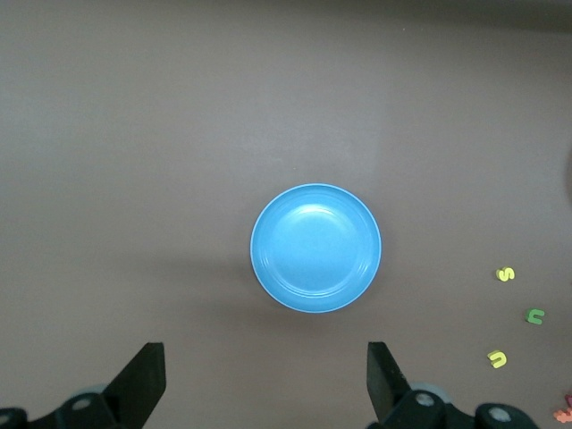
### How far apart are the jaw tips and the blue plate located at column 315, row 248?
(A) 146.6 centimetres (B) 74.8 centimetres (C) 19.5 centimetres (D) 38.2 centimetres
D

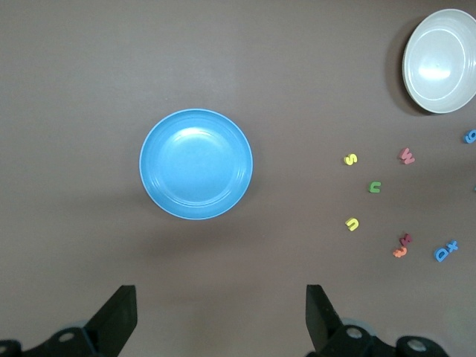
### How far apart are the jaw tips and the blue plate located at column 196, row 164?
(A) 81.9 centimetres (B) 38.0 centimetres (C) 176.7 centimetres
B

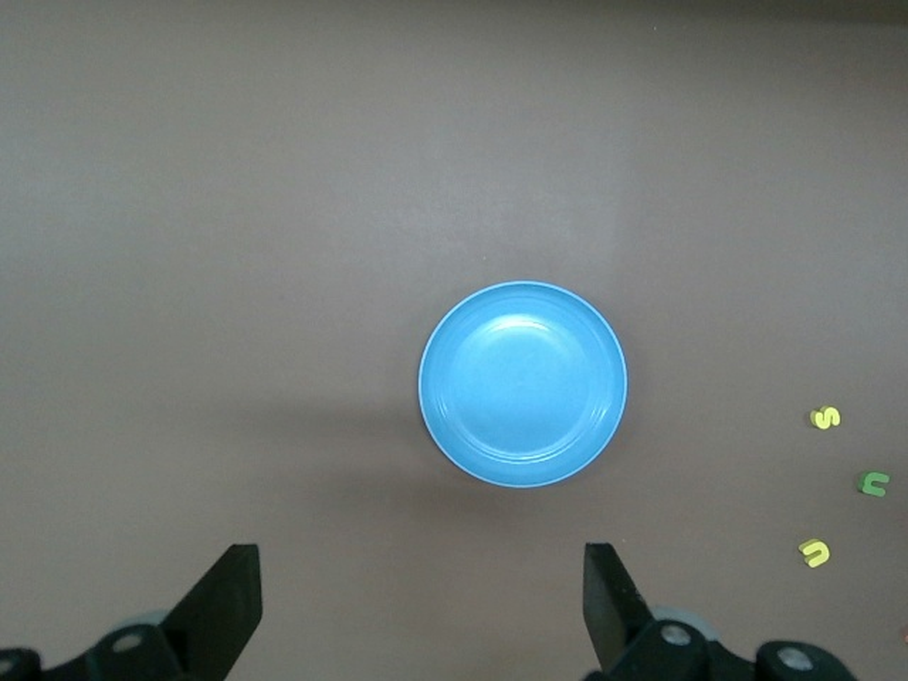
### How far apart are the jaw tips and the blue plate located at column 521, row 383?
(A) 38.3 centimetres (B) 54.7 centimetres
A

